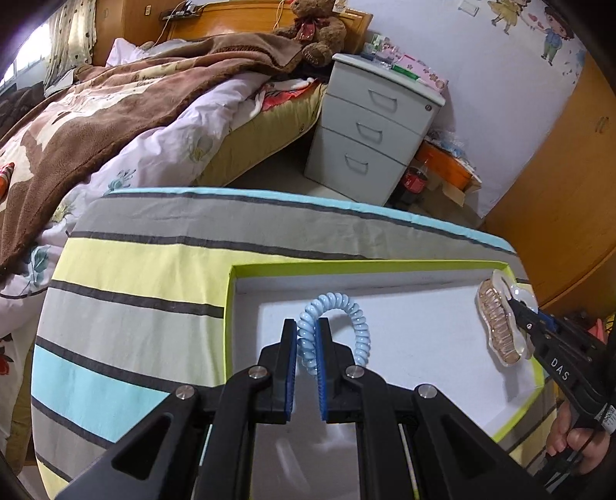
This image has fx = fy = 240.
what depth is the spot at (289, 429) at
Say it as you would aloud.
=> eleven centimetres
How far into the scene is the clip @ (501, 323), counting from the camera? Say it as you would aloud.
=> fifteen centimetres
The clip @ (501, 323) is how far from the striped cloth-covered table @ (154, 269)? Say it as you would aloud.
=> twenty-nine centimetres
